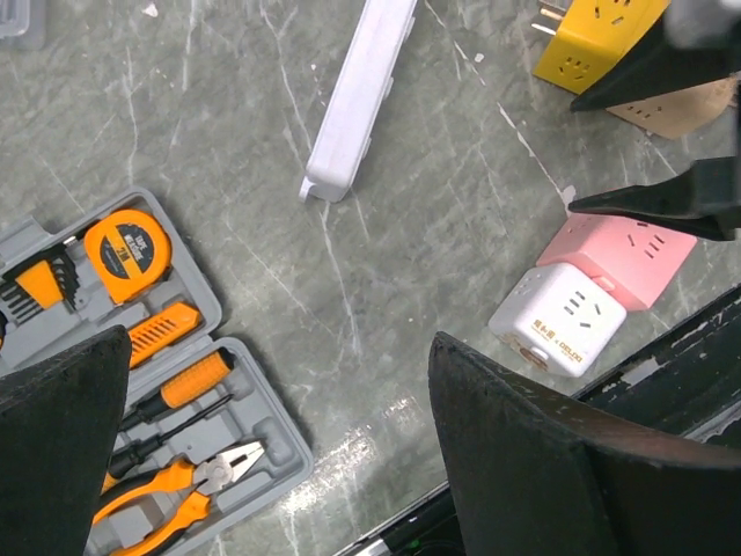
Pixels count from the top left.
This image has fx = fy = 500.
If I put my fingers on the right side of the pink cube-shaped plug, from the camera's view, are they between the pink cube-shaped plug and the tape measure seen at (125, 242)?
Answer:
no
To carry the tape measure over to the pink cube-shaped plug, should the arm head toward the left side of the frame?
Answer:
no
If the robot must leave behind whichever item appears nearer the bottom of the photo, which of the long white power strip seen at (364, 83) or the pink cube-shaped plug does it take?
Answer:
the long white power strip
